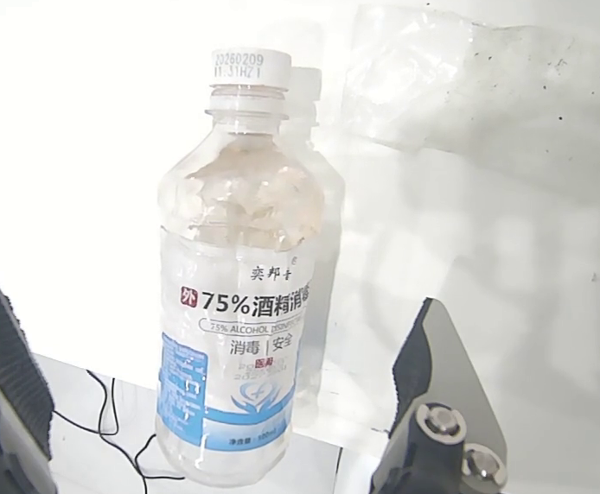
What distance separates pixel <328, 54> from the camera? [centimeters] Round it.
18

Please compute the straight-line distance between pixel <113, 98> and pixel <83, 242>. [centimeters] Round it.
9

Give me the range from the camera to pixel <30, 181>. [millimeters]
231

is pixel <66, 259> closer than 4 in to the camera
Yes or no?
No

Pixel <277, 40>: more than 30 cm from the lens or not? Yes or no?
No

